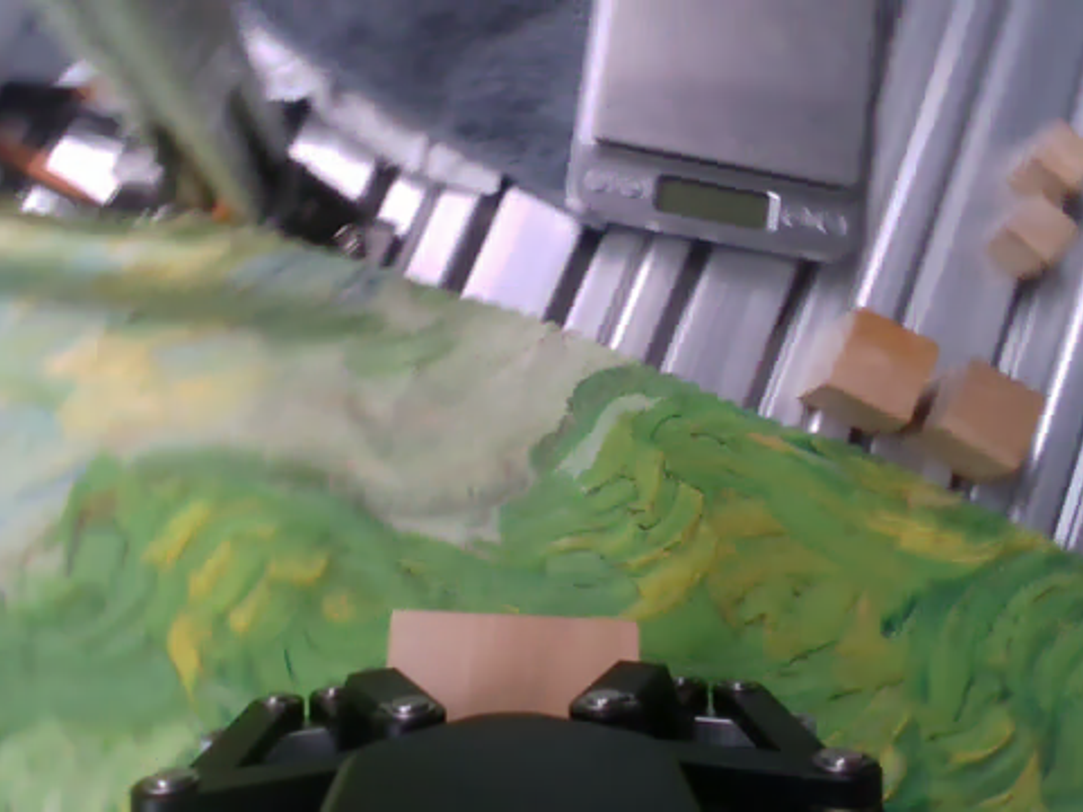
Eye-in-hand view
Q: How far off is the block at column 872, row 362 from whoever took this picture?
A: Somewhere near 352 mm.
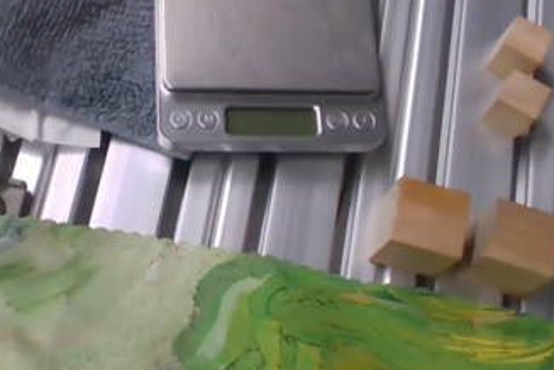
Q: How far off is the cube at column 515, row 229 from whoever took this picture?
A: Somewhere near 332 mm.
